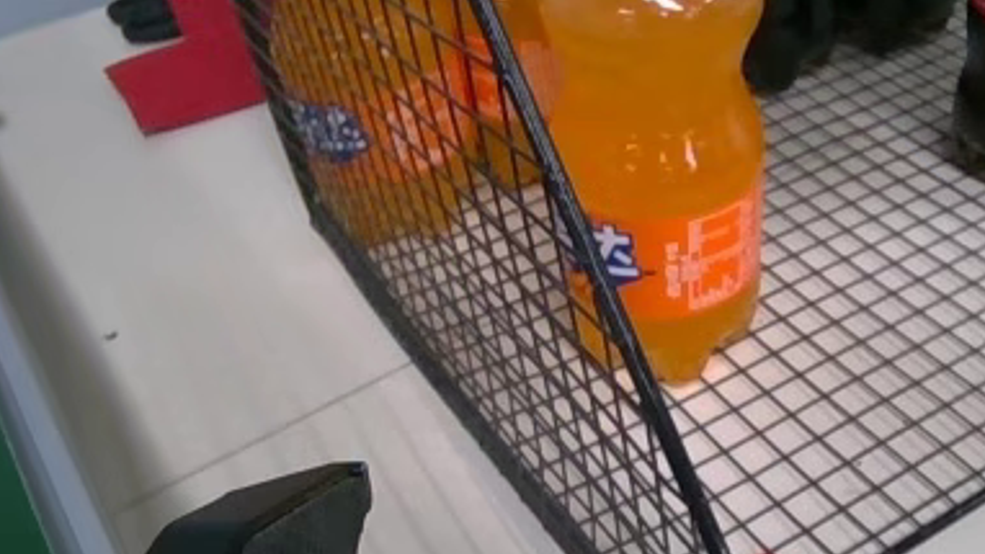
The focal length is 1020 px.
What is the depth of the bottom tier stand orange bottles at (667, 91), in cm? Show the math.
True size ≈ 5.2 cm
Opposite edges: (553, 91), (749, 91)
Size in the image = 749 − 553 = 196 px
Distance = focal length × true size / size in the image = 1020 × 5.2 / 196 = 27.1 cm
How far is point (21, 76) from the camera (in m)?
0.521
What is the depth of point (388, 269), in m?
0.363
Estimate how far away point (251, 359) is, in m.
0.349
